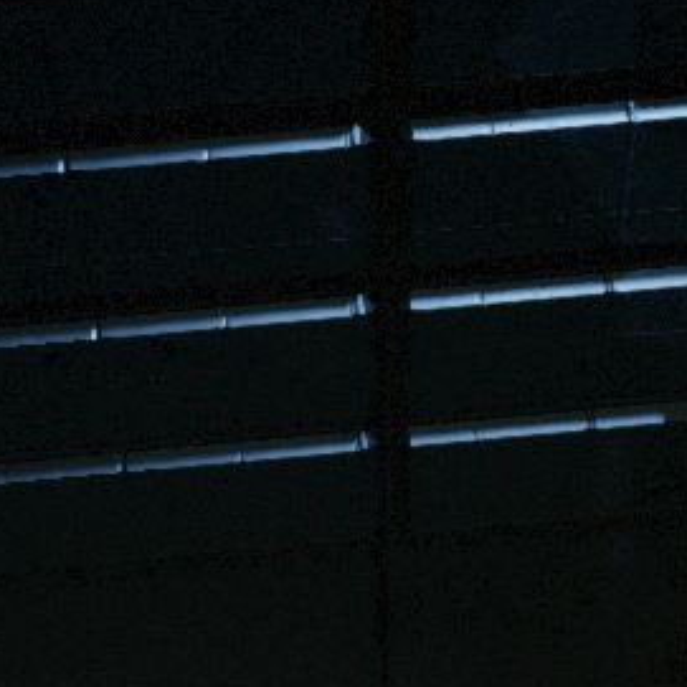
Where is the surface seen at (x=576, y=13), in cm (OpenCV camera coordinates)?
(113, -161, 429)

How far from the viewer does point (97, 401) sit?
4.76m

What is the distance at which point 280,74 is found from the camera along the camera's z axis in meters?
4.19

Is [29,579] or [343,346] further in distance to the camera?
[29,579]

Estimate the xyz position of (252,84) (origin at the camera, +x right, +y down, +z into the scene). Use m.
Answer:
(-0.47, -1.29, 4.19)

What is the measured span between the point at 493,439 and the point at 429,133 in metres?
1.96

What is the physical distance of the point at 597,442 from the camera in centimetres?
536

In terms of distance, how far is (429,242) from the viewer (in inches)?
183

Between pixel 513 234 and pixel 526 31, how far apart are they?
103cm

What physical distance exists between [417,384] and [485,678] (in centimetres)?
288

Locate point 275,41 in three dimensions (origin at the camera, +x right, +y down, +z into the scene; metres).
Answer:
(-0.35, -1.47, 4.13)

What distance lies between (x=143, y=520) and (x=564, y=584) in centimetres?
317

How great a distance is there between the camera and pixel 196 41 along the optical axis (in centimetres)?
408

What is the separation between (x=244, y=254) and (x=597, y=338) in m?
2.18

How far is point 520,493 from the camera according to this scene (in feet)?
17.9

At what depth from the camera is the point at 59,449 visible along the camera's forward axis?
495 centimetres

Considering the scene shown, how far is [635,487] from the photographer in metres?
5.55

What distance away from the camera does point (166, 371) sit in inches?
187

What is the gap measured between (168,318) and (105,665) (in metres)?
2.96
